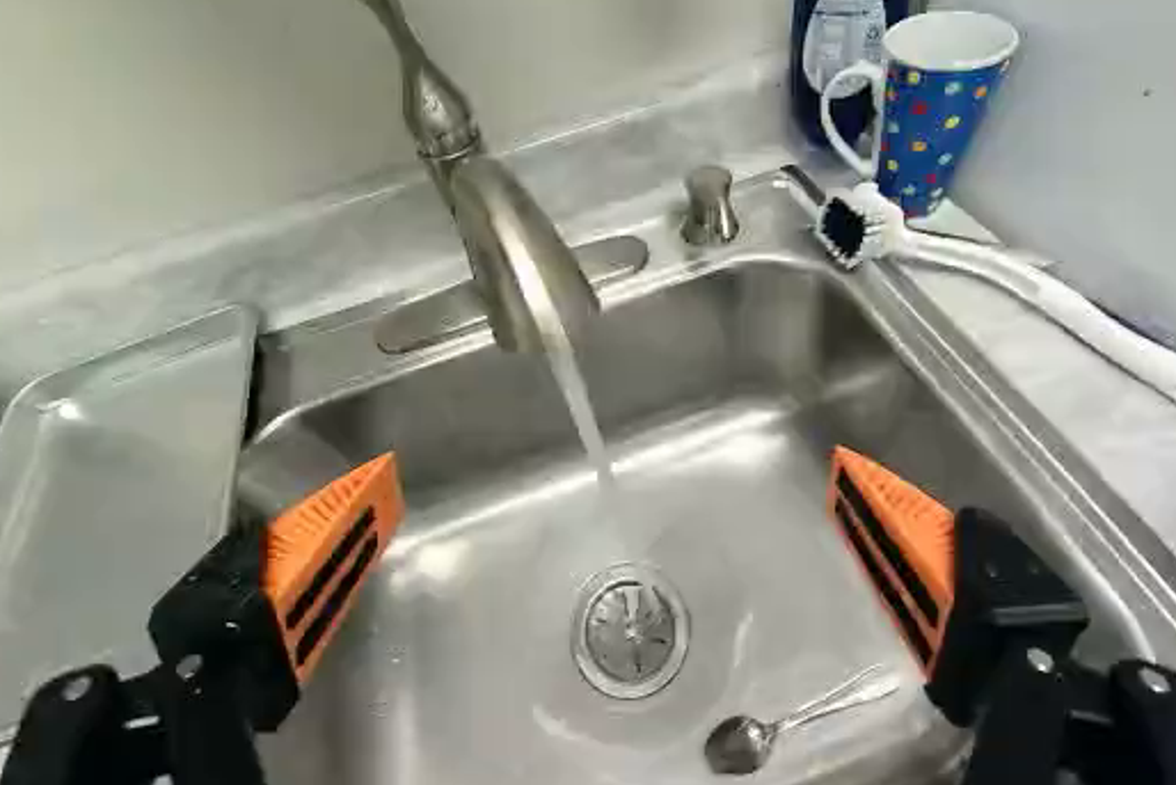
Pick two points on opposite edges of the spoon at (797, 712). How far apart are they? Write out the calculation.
True size ≈ 16.4 cm
Endpoints: (708, 763), (881, 666)
Apparent size = √((881 − 708)² + (763 − 666)²) = 198 px
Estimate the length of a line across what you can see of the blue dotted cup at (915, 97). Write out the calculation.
True size ≈ 10.4 cm
Endpoints: (851, 65), (976, 128)
Apparent size = √((976 − 851)² + (128 − 65)²) = 140 px
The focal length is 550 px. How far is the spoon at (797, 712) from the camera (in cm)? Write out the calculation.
Distance = focal length × true size ÷ apparent size = 550 × 16.4 ÷ 198 = 45.6 cm
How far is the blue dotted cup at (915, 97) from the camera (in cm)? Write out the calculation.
Distance = focal length × true size ÷ apparent size = 550 × 10.4 ÷ 140 = 40.9 cm
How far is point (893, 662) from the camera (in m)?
0.451
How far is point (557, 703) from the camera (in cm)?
48.4
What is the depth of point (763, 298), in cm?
50.5
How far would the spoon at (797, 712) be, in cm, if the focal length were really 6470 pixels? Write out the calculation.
Distance = focal length × true size ÷ apparent size = 6470 × 16.4 ÷ 198 = 535.9 cm
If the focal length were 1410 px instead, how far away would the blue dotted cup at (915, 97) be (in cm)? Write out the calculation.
Distance = focal length × true size ÷ apparent size = 1410 × 10.4 ÷ 140 = 104.7 cm
